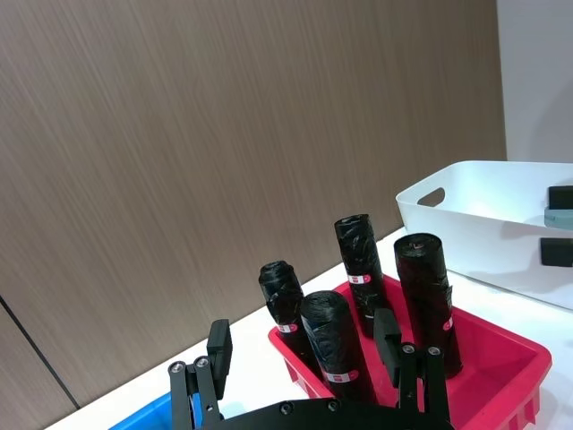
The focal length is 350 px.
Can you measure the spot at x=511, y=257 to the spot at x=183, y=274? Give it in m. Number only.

0.462

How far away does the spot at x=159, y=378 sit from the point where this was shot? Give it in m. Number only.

0.531

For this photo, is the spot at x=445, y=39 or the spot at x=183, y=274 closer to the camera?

spot at x=183, y=274

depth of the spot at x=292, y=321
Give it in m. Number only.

0.397

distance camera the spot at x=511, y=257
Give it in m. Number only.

0.446

